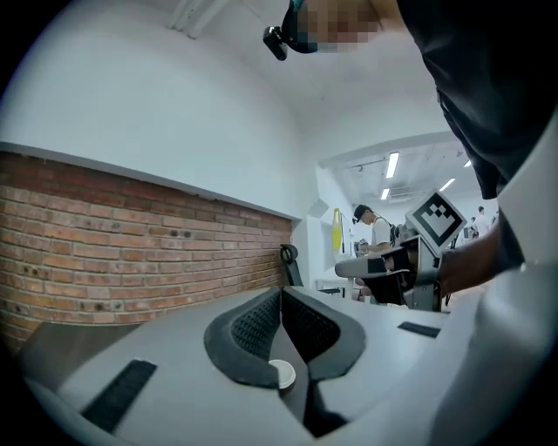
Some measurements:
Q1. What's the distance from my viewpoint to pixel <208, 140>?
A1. 62.3cm.

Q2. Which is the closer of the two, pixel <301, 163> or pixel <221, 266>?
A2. Pixel <221, 266>.

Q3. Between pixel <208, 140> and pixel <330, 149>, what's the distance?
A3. 135.2cm.

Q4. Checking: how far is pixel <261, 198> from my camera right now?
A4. 94.6cm.

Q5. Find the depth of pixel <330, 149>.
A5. 141.1cm.

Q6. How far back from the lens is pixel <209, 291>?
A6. 67.1cm.

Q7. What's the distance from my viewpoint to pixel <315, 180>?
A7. 138.6cm.

